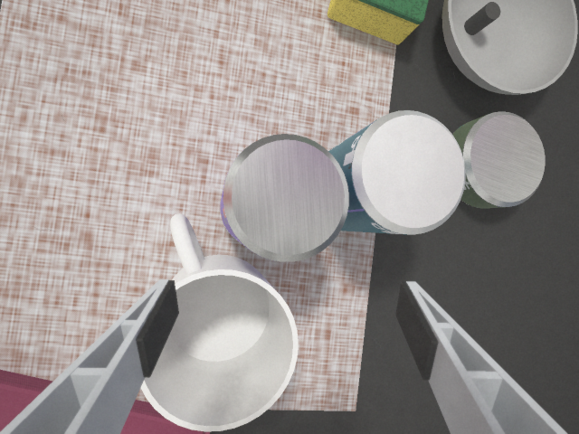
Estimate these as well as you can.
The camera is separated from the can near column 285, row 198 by 0.18 meters.
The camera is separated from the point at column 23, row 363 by 0.26 meters.
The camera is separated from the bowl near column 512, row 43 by 0.35 meters.
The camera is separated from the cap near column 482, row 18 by 0.31 meters.
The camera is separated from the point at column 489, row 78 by 0.34 meters.
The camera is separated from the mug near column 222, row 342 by 0.28 meters.
